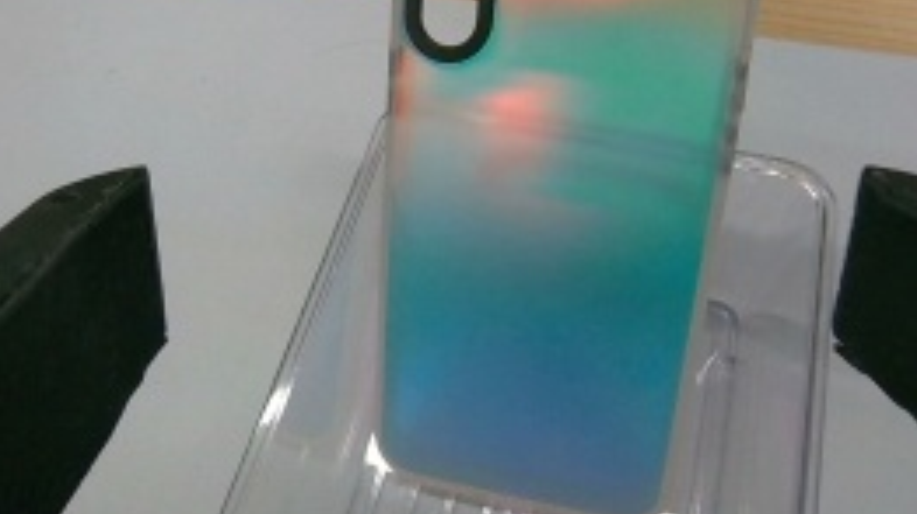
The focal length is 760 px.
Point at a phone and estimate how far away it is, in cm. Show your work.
Position in the image: (568, 113)
Edge pixels: (389, 169), (714, 220)
Span in the image = √((714 - 389)² + (220 - 169)²) = 329 px
Actual span ≈ 7.0 cm
Depth = focal length · actual span / span in the image = 760 · 7.0 / 329 = 16.2 cm
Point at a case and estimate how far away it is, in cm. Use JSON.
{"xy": [323, 508], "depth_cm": 20.2}
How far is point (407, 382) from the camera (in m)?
0.184
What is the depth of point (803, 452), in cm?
19.4
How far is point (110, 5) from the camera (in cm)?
32.1
